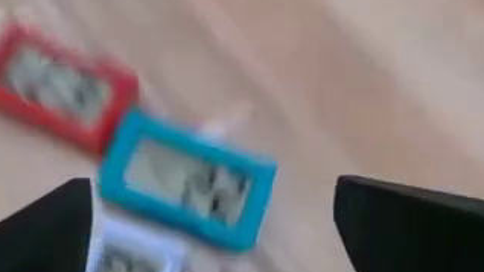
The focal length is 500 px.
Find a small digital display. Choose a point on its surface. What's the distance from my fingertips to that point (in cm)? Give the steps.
Where the fingertips would meet: pixel (221, 199), depth ≈ 10.9 cm
Small digital display: pixel (200, 186), depth ≈ 18.9 cm
Ahead = object depth − fingertip depth = 18.9 − 10.9 = 8.0 cm
Right of the fingertips ≈ 0.0 cm
Down from the fingertips ≈ 0.8 cm
Distance = √(ahead² + right² + down²) = √(8.0² + 0.0² + 0.8²) = 8.0 cm
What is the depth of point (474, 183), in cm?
21.3
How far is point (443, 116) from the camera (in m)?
0.23
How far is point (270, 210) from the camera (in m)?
0.20
